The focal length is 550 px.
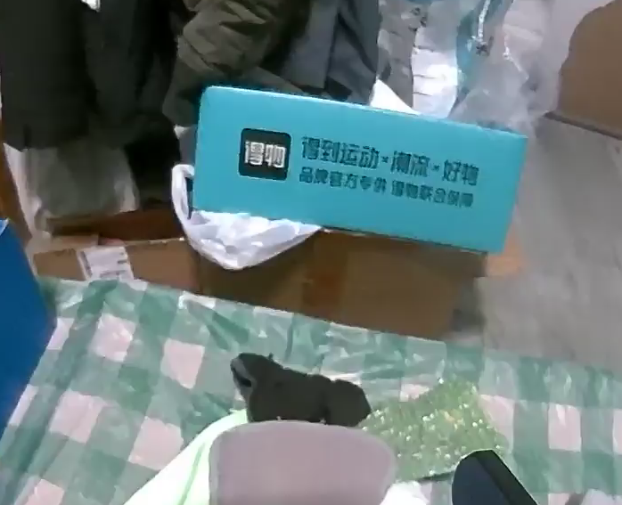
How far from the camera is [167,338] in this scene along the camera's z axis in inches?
15.30

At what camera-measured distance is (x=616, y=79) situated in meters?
1.43

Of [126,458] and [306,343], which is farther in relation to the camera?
[306,343]

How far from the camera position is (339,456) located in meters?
0.29

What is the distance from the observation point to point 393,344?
395mm

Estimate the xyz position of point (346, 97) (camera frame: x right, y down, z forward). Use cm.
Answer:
(3.9, -16.1, 55.9)

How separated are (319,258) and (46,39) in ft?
1.34

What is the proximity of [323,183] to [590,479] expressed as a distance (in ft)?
1.23

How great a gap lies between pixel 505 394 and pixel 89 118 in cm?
55.9

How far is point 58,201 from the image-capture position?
0.82m

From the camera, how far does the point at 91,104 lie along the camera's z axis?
0.62 m

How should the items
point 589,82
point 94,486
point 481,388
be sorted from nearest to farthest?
point 94,486 → point 481,388 → point 589,82

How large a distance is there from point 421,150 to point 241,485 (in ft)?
1.24

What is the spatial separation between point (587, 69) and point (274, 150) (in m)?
1.32

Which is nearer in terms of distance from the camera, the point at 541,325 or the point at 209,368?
the point at 209,368

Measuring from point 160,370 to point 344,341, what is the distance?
0.438 feet

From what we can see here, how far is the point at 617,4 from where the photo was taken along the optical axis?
50.35 inches

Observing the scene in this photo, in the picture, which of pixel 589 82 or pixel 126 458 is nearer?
pixel 126 458

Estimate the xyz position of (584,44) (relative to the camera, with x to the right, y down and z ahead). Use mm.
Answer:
(815, -614, 1391)

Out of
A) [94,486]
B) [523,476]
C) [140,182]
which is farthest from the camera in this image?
[140,182]

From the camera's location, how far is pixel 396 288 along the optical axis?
0.67m

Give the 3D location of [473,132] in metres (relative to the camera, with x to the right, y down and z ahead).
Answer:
(0.167, -0.123, 0.536)

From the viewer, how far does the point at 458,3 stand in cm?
49.8
